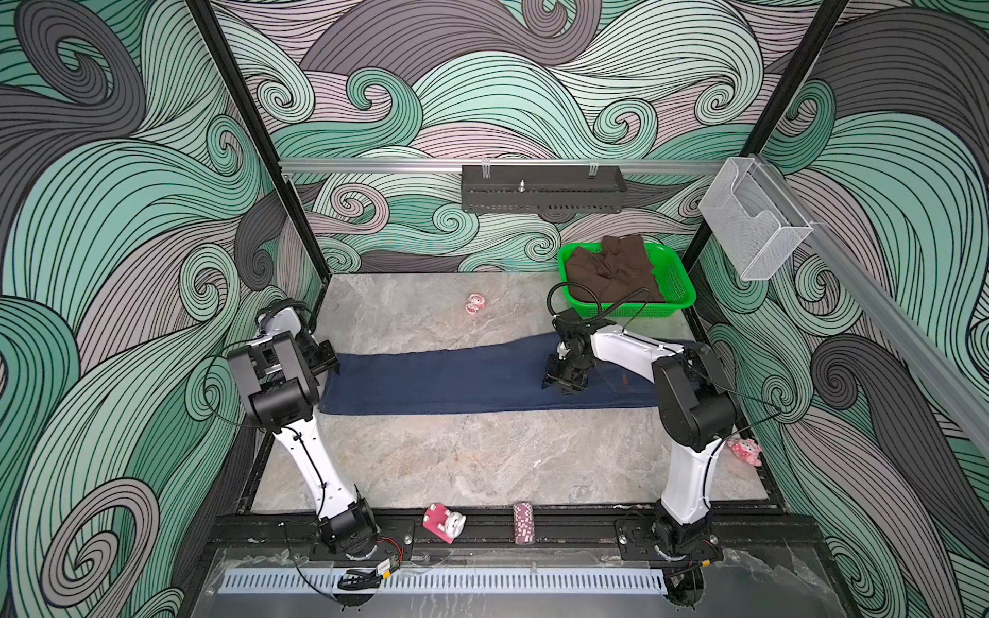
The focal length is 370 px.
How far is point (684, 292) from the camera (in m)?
1.109
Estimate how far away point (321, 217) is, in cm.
111.9
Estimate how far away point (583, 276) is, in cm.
115.1
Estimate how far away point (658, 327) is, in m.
1.117
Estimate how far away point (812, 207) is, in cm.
78.9
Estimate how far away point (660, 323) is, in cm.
112.7
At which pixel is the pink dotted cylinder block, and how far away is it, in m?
(524, 527), 0.733 m
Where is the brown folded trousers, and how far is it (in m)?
(616, 273), 1.157 m
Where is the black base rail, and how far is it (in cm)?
(488, 533), 77.1 cm
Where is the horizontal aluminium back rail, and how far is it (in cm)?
(516, 166), 94.7 cm
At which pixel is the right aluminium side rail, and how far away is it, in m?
(887, 305), 0.622 m
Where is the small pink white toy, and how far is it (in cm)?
(475, 301), 113.4 cm
